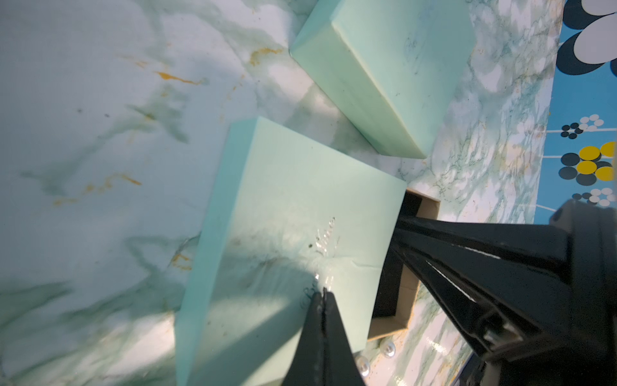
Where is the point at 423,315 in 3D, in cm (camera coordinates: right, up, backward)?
(11.8, -13.5, -23.7)

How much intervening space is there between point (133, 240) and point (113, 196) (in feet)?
0.057

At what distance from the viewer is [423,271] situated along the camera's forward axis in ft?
0.443

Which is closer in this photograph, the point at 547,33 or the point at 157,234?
the point at 157,234

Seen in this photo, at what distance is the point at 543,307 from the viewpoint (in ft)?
0.275

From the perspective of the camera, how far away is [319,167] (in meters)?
0.088

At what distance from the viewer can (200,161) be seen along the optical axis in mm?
94

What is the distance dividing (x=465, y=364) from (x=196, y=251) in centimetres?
46.3

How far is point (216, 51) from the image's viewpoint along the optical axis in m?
0.093

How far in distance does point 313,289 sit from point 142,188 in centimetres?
8.0

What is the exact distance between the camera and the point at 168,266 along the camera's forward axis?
3.62 inches

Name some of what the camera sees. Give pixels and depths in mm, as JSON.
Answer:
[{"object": "drawer-style jewelry box", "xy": [293, 234], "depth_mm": 86}]

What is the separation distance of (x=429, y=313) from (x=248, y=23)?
0.986ft

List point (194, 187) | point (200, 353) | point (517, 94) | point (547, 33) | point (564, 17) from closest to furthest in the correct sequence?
point (200, 353)
point (194, 187)
point (517, 94)
point (547, 33)
point (564, 17)

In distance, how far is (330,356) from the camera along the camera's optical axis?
2.49 inches

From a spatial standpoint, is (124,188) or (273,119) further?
(273,119)

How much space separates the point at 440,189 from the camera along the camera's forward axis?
0.222 meters

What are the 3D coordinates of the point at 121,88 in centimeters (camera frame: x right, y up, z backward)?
(-7.0, 3.2, -7.7)
